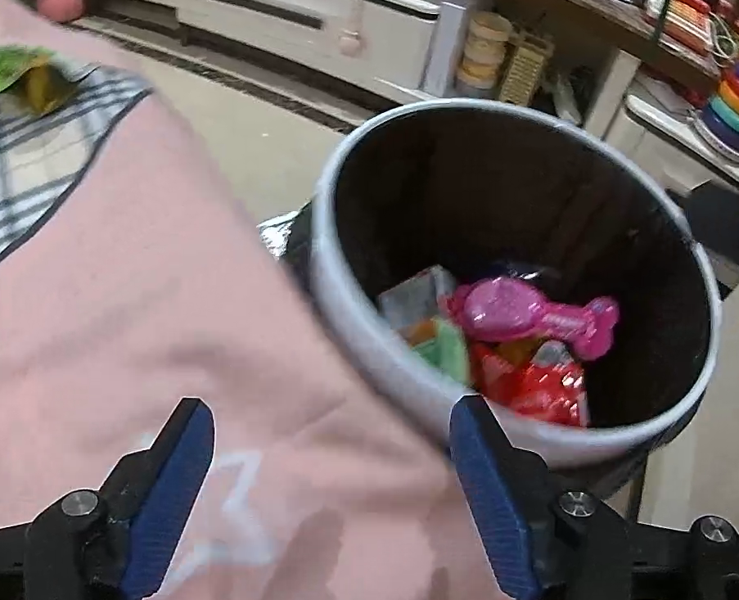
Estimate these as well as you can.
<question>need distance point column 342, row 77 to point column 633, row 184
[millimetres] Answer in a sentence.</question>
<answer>From point column 342, row 77 to point column 633, row 184 it is 944 mm.</answer>
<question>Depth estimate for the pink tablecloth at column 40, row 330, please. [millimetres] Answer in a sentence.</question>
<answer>The scene depth at the pink tablecloth at column 40, row 330 is 168 mm.</answer>
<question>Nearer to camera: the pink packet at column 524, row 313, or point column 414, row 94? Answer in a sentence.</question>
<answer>Of the pink packet at column 524, row 313 and point column 414, row 94, the lower depth value goes to the pink packet at column 524, row 313.</answer>
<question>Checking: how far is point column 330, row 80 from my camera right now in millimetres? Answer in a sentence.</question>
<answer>Point column 330, row 80 has a depth from the camera of 1118 mm.</answer>
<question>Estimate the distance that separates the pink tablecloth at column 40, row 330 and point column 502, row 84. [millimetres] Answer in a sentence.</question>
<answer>The segment joining the pink tablecloth at column 40, row 330 and point column 502, row 84 has a length of 1036 mm.</answer>
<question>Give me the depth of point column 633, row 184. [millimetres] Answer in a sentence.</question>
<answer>In camera coordinates, point column 633, row 184 has a depth of 260 mm.</answer>
